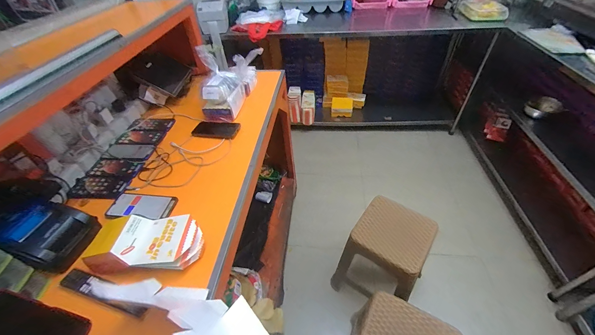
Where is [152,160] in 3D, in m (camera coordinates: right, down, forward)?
(-0.448, -0.020, 0.790)

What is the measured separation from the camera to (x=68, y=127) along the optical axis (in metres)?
0.729

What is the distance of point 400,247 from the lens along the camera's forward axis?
988mm

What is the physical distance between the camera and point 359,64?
188.1 cm

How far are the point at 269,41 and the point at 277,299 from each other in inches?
64.89

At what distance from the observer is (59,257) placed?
0.557 metres

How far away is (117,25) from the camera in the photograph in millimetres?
879

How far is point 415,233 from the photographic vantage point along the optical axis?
103.3cm

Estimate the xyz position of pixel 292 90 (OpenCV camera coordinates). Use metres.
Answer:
(-0.036, -0.592, 1.962)

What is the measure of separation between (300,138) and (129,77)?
1350 millimetres

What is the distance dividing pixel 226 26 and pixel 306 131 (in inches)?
37.05

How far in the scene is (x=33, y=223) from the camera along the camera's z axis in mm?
558

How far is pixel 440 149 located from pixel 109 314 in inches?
79.11

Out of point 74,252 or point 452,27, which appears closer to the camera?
point 74,252

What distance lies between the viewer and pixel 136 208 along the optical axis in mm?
645

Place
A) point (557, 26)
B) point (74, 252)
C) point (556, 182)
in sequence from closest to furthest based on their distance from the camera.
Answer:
point (74, 252), point (557, 26), point (556, 182)

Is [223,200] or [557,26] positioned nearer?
[223,200]

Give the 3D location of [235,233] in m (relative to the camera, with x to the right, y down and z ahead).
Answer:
(-0.153, 0.163, 0.632)

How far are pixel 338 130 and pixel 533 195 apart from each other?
1347mm

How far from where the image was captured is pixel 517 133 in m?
1.709

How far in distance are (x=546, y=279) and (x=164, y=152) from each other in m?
1.812

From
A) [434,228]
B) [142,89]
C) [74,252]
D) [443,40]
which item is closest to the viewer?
[74,252]

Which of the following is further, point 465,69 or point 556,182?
point 465,69
